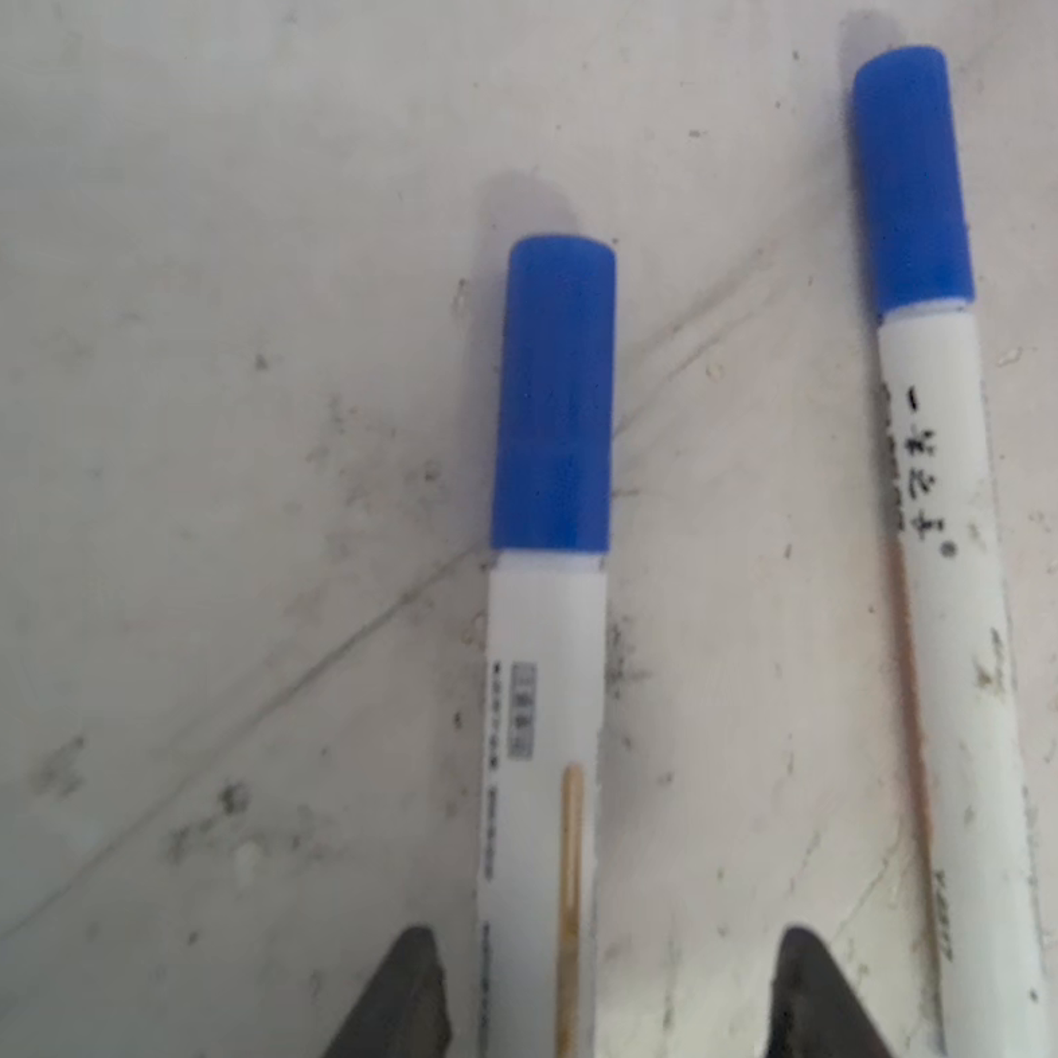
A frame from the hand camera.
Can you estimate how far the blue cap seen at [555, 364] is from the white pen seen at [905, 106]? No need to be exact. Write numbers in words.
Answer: Six centimetres.
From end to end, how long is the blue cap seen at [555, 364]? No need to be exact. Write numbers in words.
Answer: Three centimetres.
